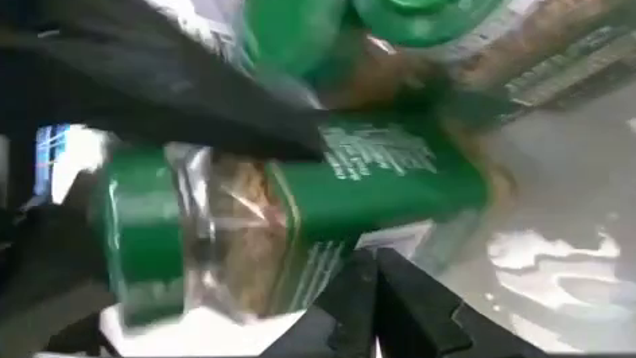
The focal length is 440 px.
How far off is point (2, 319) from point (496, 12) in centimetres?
14.6

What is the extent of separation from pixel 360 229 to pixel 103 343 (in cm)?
57.8

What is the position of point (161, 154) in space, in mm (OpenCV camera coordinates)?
(-34, -5, 97)

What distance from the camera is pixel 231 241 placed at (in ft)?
0.322

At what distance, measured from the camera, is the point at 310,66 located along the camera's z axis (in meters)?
0.109

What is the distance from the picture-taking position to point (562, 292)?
165 mm

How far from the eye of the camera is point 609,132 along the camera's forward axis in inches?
6.02

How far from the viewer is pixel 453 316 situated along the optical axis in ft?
0.222

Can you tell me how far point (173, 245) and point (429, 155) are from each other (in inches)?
2.77

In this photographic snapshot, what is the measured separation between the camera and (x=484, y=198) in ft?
0.408

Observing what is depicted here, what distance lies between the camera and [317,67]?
110mm

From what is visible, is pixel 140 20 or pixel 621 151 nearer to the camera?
pixel 140 20

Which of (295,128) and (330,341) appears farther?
(295,128)

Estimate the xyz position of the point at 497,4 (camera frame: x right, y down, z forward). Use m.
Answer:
(0.035, -0.034, 0.085)

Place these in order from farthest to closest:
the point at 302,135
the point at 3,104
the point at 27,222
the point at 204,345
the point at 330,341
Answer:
the point at 204,345 → the point at 27,222 → the point at 302,135 → the point at 3,104 → the point at 330,341

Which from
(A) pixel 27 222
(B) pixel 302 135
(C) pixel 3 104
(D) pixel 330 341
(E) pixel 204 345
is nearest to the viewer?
(D) pixel 330 341

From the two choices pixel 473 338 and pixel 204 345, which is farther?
pixel 204 345

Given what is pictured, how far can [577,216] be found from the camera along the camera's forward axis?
0.162 m

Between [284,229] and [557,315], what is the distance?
131 millimetres

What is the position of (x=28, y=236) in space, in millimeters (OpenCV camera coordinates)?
(-87, 17, 134)

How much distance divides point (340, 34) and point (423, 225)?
0.053 meters

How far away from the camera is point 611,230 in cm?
15.4

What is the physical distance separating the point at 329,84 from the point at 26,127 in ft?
0.221
